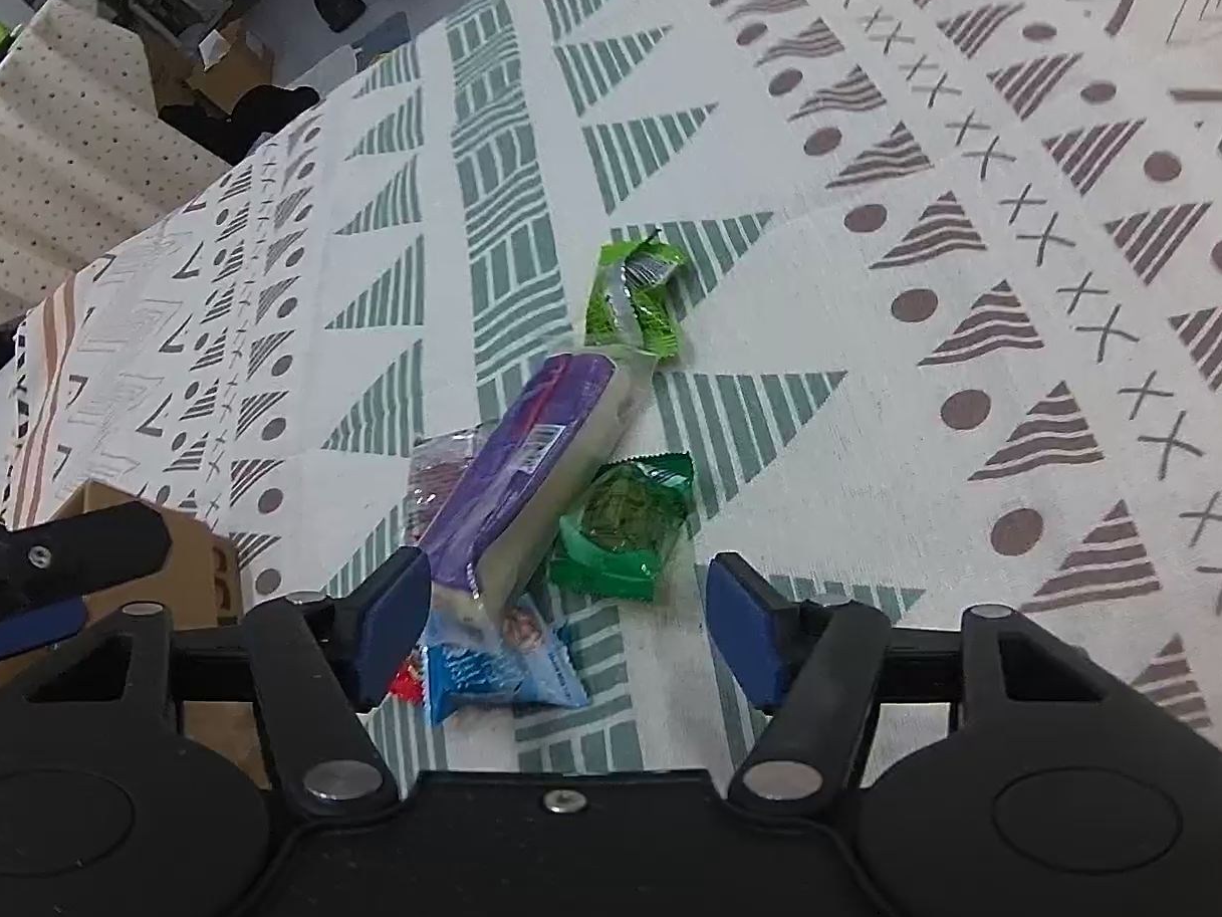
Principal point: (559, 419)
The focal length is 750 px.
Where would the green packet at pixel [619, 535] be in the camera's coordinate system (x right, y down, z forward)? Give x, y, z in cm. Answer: (1.7, 4.8, 23.1)
